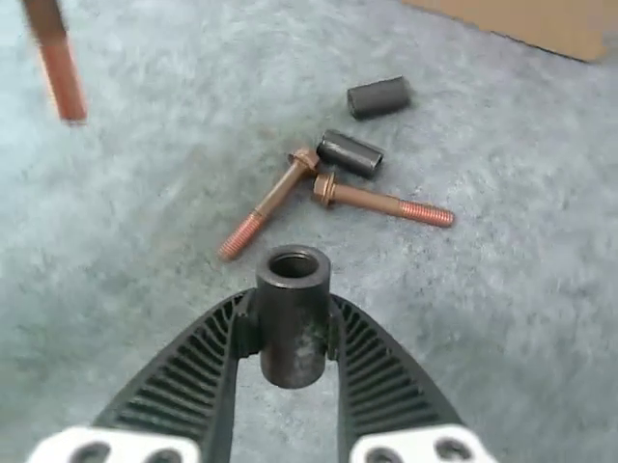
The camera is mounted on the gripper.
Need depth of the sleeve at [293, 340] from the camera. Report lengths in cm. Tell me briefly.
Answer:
Seen from the camera, the sleeve at [293, 340] lies at a depth of 11.4 cm.
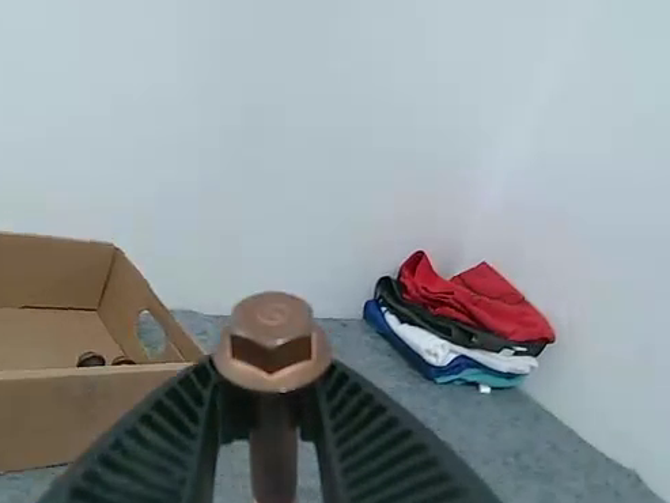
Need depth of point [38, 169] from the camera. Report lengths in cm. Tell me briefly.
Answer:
Seen from the camera, point [38, 169] lies at a depth of 48.1 cm.
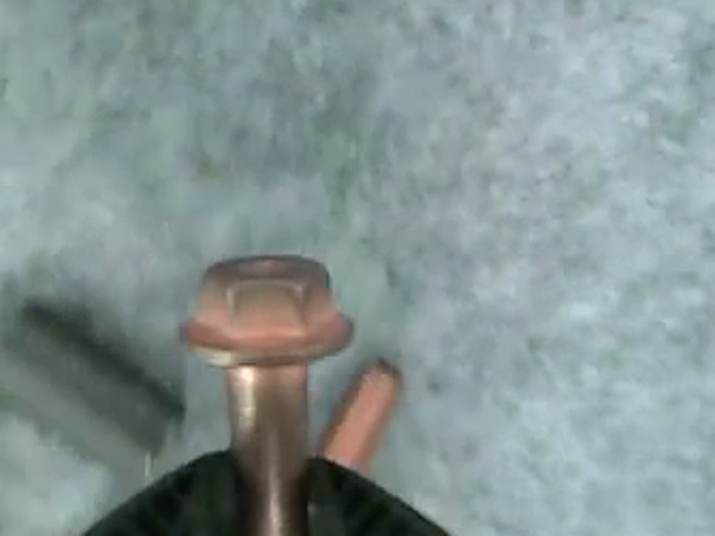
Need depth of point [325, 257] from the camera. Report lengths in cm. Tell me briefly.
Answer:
Seen from the camera, point [325, 257] lies at a depth of 17.2 cm.
